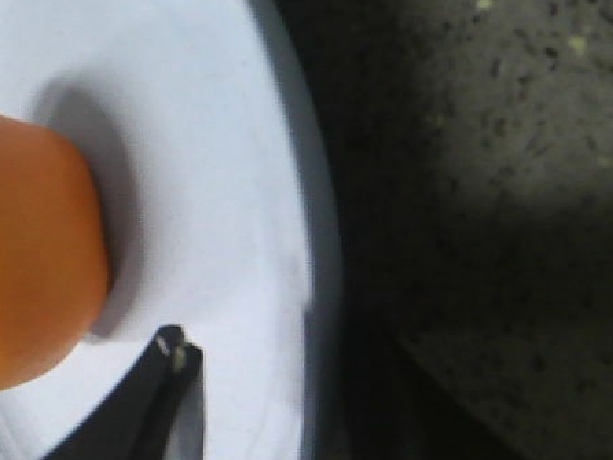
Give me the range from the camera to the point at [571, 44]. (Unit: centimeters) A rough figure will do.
Depth: 11 cm.
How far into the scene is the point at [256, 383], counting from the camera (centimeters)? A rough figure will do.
The camera is 15 cm from the point at [256, 383].
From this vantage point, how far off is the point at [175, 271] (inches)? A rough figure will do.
That's 7 in.
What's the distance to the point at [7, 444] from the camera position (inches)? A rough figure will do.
The camera is 9 in from the point at [7, 444].
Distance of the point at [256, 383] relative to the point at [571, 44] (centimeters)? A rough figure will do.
Approximately 9 cm.
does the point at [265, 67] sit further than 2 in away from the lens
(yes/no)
yes
